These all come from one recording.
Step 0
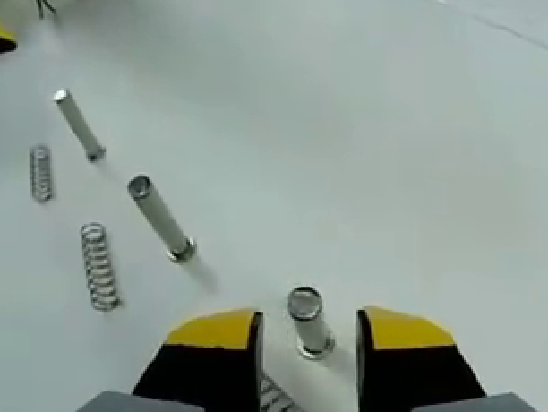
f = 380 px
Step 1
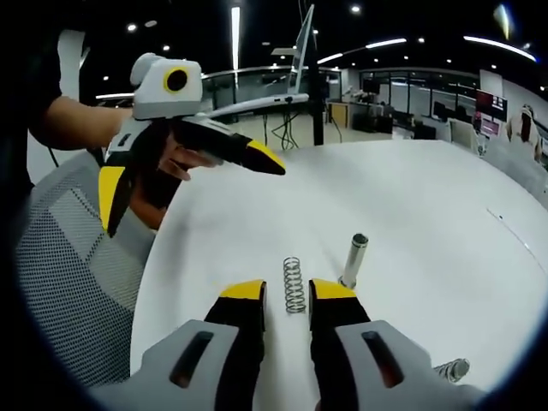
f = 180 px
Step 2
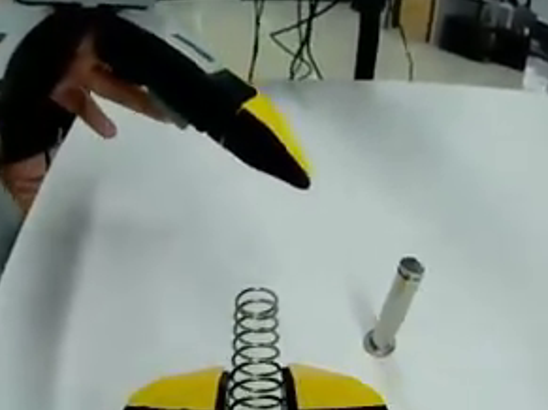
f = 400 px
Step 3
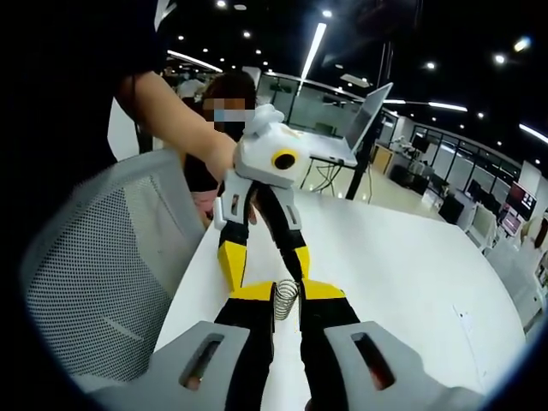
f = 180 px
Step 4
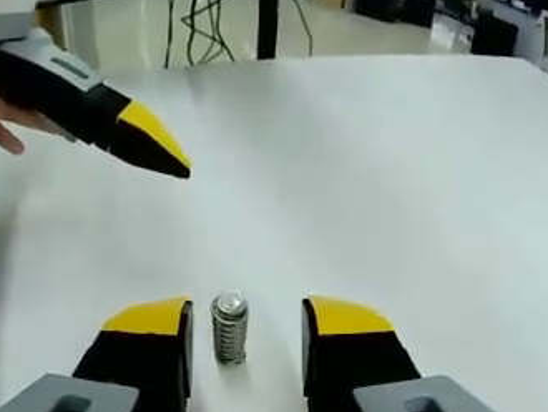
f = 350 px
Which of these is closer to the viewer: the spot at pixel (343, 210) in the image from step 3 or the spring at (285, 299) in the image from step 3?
The spring at (285, 299) in the image from step 3 is closer.
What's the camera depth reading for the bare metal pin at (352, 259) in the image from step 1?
Approximately 4.8 inches.
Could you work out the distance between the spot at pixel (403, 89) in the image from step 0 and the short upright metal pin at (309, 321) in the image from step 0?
Around 8.1 inches, point to point.
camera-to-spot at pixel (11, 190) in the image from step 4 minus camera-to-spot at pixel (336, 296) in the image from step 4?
1.3 inches farther.
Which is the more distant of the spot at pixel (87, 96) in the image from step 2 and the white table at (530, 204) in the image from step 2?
My answer is the white table at (530, 204) in the image from step 2.
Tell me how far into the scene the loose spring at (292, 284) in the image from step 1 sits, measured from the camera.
Depth: 5.8 inches.
